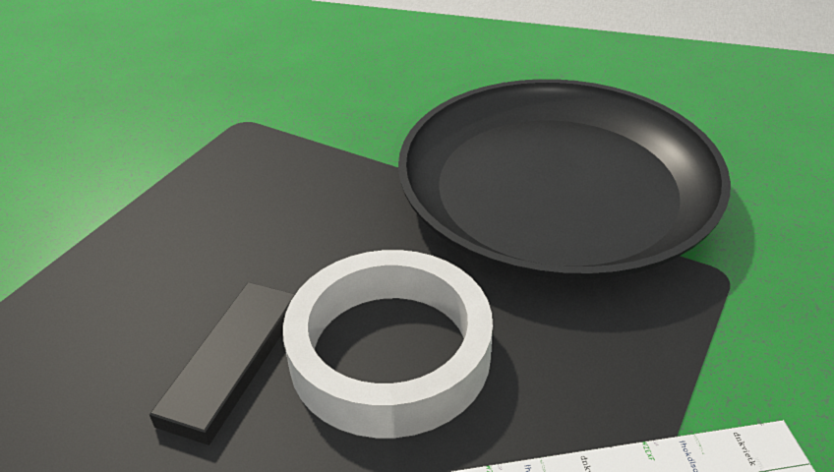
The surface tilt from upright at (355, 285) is 0°.
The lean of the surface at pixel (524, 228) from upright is 90°.
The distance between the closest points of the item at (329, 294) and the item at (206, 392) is 0.7 cm.
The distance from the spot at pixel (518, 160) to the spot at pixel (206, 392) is 24.4 cm.
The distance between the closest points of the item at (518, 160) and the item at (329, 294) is 1.5 cm.
